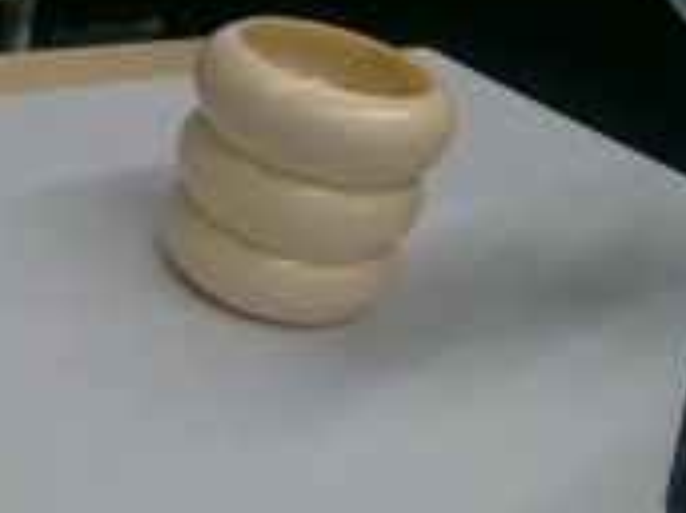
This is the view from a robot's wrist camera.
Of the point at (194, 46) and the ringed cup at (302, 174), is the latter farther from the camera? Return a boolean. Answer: false
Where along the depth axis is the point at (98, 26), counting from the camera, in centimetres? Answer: It's 246 centimetres away.
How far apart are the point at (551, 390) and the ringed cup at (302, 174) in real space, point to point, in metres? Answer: Best guess: 0.15 metres.
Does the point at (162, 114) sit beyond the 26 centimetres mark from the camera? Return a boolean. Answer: true
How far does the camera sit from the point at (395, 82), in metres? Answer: It's roughly 0.37 metres from the lens.
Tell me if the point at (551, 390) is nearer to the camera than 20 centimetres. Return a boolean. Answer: false
